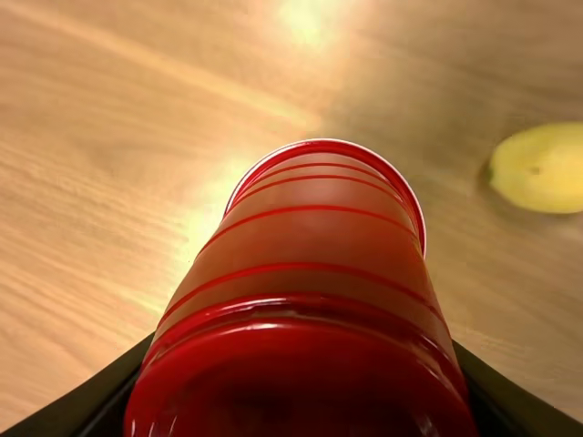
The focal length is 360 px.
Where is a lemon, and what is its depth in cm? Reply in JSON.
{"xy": [537, 164], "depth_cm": 18.4}
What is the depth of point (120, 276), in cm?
25.5
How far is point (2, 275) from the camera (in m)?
0.26
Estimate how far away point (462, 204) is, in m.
0.23
